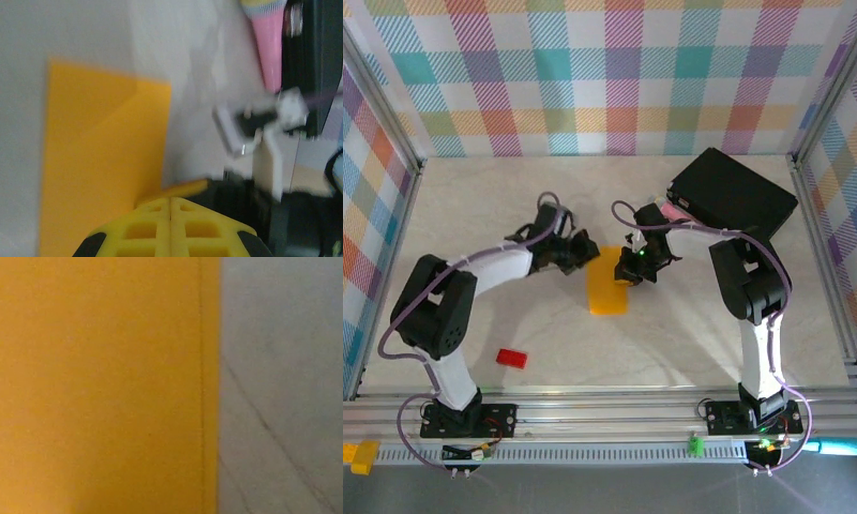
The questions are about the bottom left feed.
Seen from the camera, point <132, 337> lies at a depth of 6.2 cm.
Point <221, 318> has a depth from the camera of 5.5 cm.
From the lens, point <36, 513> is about 9.3 cm away.
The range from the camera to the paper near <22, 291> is 6.6 cm.
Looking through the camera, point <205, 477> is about 6.8 cm away.
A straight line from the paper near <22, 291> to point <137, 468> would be 3.0 cm long.
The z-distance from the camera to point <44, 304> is 6.6 cm.
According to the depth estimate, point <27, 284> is 6.5 cm from the camera.
